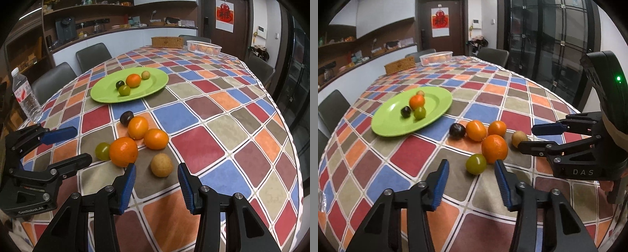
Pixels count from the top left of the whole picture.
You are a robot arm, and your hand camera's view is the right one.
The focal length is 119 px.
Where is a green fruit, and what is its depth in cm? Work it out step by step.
Pixel: (476, 164)
Opposite edges: (466, 169), (486, 159)
Size in the image = √((486 - 466)² + (169 - 159)²) = 22 px
True size ≈ 2.8 cm
Depth = focal length · true size / size in the image = 119 · 2.8 / 22 = 15.1 cm
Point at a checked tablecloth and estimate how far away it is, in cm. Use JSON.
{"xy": [514, 116], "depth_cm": 25.3}
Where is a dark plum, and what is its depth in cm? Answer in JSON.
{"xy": [457, 131], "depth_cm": 19.2}
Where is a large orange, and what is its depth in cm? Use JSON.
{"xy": [494, 148], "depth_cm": 14.8}
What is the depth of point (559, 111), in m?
0.28
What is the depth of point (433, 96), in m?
0.31
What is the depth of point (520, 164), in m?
0.17
